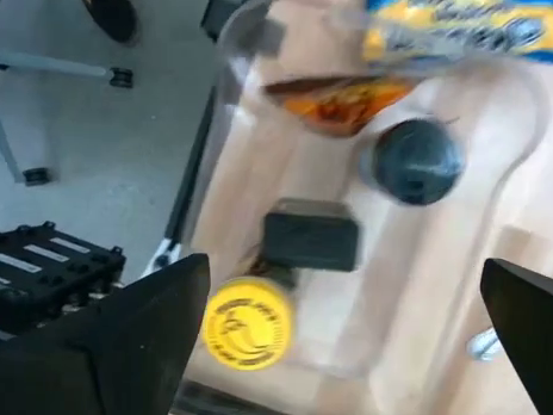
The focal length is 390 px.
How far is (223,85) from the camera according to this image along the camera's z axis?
11.91 inches

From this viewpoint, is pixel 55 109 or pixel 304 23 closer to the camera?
pixel 304 23

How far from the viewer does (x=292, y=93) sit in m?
0.188

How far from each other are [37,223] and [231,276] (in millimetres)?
1174

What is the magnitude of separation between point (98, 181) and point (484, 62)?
1178 millimetres

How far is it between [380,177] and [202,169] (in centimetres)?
16.5

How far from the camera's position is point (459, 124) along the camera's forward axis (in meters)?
0.287

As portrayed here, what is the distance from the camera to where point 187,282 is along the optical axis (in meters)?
0.094

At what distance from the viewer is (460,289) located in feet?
0.992

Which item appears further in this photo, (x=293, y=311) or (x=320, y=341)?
(x=320, y=341)

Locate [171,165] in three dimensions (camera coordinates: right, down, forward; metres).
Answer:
(-0.314, -0.127, 1.198)

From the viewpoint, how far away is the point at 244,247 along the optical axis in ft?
1.040

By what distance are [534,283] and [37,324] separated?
38.9cm

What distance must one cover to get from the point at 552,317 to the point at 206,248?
0.271 meters

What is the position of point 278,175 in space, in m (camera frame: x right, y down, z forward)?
(0.002, -0.025, 0.307)

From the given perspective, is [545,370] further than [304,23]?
No

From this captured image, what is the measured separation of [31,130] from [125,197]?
34.1 cm

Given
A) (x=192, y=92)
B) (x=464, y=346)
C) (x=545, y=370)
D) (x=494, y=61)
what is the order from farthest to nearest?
(x=192, y=92), (x=464, y=346), (x=494, y=61), (x=545, y=370)

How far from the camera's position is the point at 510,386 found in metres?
0.308

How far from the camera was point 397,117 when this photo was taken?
0.954 ft

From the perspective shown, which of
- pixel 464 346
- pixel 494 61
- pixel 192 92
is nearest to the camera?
pixel 494 61

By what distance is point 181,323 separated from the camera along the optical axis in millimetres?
92

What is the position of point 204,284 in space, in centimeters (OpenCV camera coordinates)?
(-1.9, 2.1, 10.8)
